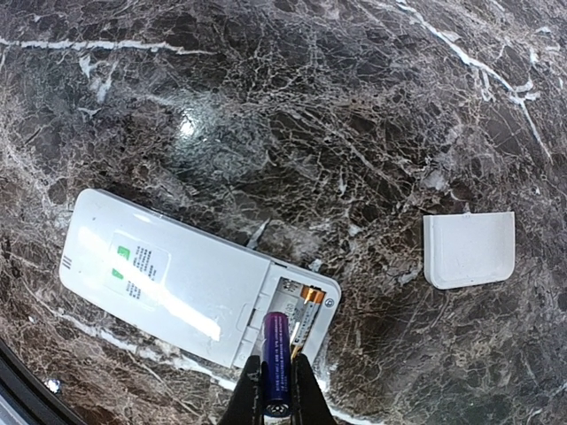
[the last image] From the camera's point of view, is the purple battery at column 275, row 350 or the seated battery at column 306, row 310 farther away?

the seated battery

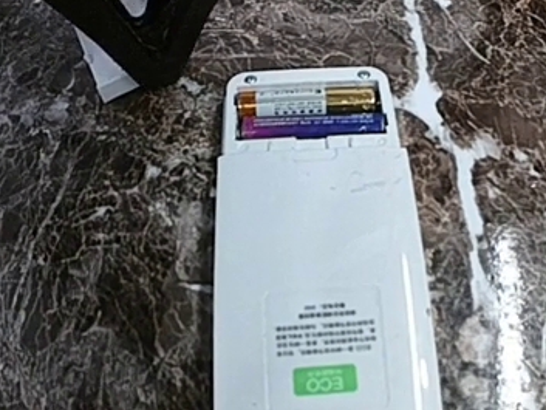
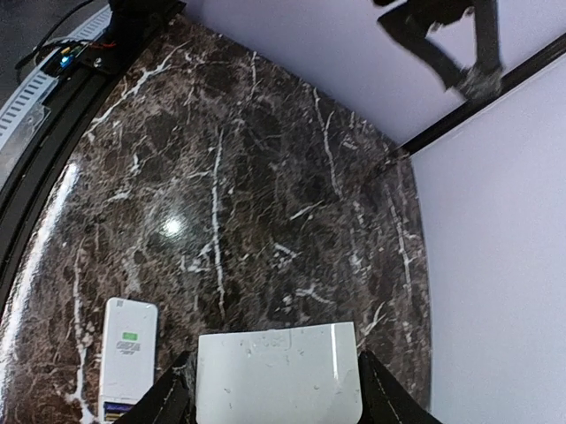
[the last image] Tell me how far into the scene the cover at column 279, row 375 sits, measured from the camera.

3.3 inches

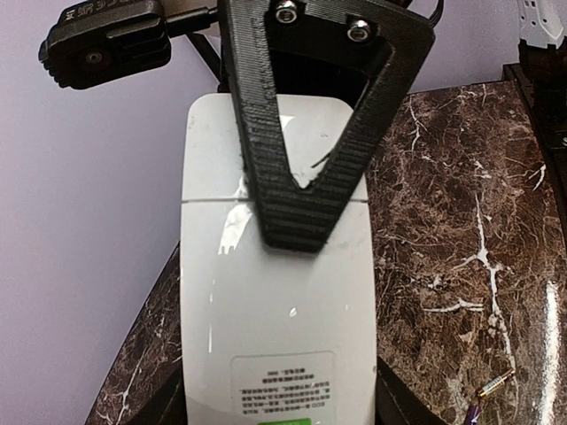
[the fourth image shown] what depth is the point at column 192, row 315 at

2.9 inches

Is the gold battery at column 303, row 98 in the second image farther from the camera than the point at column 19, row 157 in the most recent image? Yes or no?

no

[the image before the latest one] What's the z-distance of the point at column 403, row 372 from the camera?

18.2 inches

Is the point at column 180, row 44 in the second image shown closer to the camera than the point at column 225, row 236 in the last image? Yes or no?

no

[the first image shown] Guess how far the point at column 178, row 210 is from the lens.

5.7 inches

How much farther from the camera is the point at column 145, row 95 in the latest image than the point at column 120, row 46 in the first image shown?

19.1 inches

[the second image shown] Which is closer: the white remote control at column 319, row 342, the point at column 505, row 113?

the white remote control at column 319, row 342

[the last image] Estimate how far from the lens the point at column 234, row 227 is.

3.2 inches

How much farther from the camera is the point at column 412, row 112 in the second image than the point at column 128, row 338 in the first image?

1.2 inches

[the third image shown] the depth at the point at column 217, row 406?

3.2 inches

